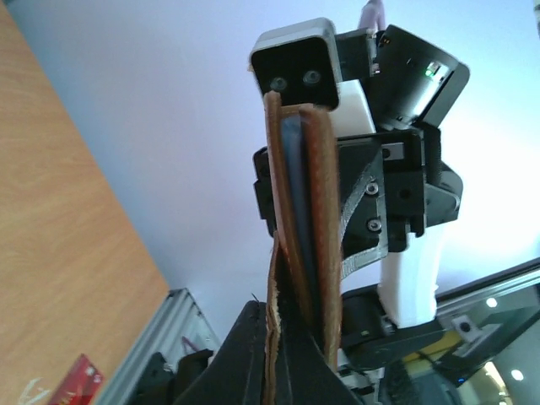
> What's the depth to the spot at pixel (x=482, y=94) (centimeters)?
Estimated at 66.0 centimeters.
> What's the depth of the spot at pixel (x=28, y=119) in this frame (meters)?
About 0.559 meters from the camera.
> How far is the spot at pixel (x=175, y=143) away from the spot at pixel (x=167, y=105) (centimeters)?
approx 7.9 centimeters
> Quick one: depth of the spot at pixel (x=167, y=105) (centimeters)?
Roughly 69.9 centimeters from the viewpoint.
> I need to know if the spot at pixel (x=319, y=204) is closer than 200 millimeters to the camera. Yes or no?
Yes.
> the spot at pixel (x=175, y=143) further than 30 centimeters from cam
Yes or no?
Yes.
